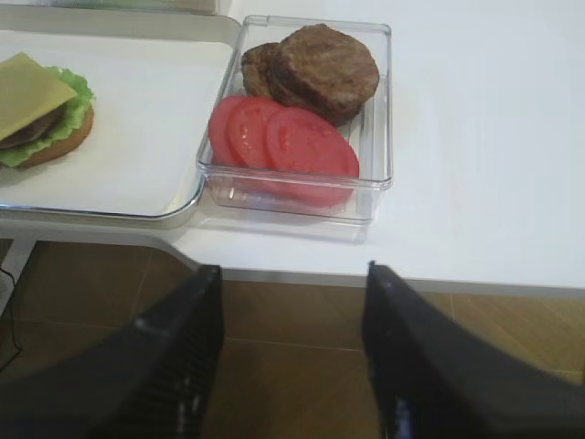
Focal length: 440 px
**Question:** Please estimate how far the surface at (470, 273) lies from the surface at (354, 32). Roughly is fine. Answer in a sentence.
**Answer:** They're about 0.24 metres apart.

**Question:** Is it the surface at (527, 16) or the surface at (151, 197) that's farther from the camera? Tell me briefly.
**Answer:** the surface at (527, 16)

**Question:** the depth at the surface at (354, 32)? Roughly is fine. Tell me briefly.
**Answer:** Looks like 0.41 metres.

